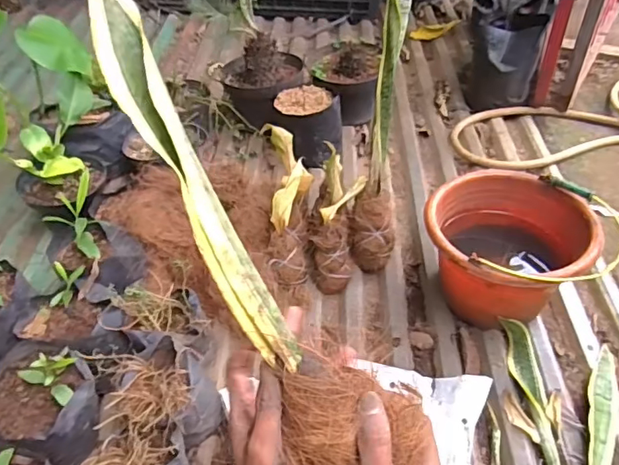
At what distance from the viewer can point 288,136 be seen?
1039mm

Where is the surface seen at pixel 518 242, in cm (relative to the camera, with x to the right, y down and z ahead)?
(40.2, 1.9, 100.3)

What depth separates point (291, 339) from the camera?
1.256 ft

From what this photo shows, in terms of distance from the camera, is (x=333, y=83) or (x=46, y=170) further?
(x=333, y=83)

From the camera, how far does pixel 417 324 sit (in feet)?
3.168

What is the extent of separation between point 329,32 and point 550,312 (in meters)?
1.322

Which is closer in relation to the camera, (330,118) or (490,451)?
(490,451)

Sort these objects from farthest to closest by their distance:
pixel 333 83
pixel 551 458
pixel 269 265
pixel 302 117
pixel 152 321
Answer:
pixel 333 83
pixel 302 117
pixel 269 265
pixel 152 321
pixel 551 458

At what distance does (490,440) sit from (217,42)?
1.549 m

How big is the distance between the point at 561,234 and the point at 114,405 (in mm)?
804

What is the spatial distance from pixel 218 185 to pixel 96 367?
44.1 centimetres

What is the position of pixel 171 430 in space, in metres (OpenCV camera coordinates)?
(-0.190, 0.273, 0.713)

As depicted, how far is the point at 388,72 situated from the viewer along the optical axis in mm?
847

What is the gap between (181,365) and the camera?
0.784m

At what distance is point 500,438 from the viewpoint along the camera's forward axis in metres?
0.796

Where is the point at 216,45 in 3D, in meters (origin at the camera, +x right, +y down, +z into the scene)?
(-0.315, -0.632, 1.827)

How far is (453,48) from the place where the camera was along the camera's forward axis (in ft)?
5.903

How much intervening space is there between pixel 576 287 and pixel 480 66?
28.04 inches

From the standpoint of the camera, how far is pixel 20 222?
1193 mm

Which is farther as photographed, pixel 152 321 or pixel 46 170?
pixel 46 170

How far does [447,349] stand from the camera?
0.915 meters

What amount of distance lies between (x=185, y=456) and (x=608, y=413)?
648mm

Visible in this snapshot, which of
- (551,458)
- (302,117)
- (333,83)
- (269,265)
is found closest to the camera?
(551,458)
